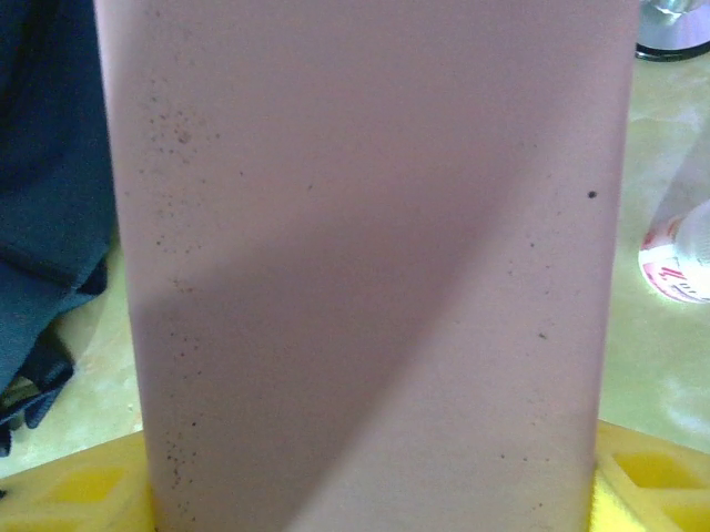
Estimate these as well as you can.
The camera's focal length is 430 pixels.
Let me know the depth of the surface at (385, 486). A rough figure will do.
Approx. 6 cm
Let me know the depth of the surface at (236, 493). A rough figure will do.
Approx. 6 cm
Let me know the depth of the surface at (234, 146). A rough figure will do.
Approx. 6 cm
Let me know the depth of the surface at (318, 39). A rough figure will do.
Approx. 5 cm
